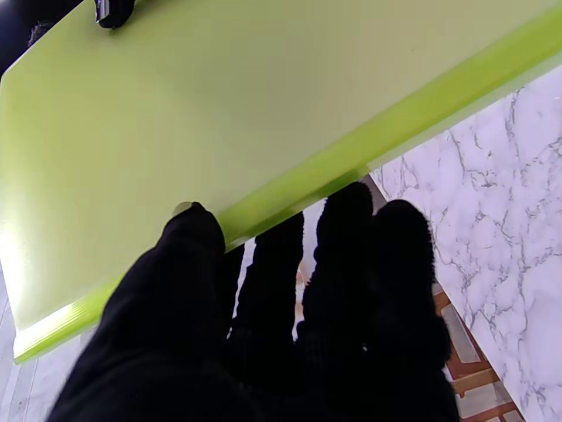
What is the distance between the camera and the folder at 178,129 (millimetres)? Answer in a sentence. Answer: The folder at 178,129 appears at a camera distance of 143 millimeters.
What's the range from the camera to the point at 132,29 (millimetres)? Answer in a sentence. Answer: In camera coordinates, the point at 132,29 has a depth of 176 millimeters.
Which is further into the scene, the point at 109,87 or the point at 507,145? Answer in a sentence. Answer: Measured from the camera, the farther of the point at 109,87 and the point at 507,145 is the point at 507,145.
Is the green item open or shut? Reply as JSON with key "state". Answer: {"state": "shut"}
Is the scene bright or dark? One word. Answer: Bright
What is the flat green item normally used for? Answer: Holding papers or documents
